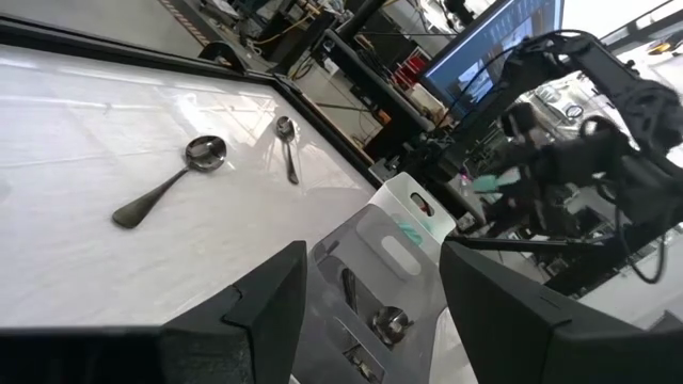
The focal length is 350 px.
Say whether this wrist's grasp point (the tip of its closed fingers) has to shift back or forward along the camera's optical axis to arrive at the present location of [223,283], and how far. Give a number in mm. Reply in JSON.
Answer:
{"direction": "forward", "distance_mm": 171}

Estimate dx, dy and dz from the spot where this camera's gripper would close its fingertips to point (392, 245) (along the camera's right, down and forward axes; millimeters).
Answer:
(47, 42, 303)

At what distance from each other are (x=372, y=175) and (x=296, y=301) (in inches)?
26.30

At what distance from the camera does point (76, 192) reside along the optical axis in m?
0.25

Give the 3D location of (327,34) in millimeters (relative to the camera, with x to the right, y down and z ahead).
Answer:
(-57, -526, 1129)

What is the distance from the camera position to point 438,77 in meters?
0.94

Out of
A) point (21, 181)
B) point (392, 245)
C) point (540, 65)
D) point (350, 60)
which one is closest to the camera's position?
point (21, 181)

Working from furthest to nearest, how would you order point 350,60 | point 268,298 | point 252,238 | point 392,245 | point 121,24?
point 121,24 > point 350,60 > point 392,245 > point 252,238 > point 268,298

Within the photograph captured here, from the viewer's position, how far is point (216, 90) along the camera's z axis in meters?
0.53

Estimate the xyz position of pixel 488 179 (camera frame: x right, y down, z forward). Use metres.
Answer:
(0.204, -0.022, 0.490)

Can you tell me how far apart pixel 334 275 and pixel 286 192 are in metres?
0.14

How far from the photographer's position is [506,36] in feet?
3.10

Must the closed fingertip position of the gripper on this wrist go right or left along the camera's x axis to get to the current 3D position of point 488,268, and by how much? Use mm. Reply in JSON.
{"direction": "right", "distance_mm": 25}

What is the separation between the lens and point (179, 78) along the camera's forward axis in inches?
18.77

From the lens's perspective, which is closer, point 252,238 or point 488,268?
point 488,268

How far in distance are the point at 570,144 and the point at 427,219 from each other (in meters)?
0.27

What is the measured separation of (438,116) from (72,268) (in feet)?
3.86

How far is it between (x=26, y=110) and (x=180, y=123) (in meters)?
0.15

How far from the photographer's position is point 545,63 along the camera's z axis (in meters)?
0.62

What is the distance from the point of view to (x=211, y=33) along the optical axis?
12.164ft

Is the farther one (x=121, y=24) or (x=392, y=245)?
(x=121, y=24)

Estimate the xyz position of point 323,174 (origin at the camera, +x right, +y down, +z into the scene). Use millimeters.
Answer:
(-35, -35, 595)

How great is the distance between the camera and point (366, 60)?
3.806 ft

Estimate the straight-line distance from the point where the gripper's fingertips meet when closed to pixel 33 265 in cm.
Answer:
20.8

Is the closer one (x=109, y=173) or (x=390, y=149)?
(x=109, y=173)

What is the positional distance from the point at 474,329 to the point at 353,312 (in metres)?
0.29

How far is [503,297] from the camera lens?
7.1cm
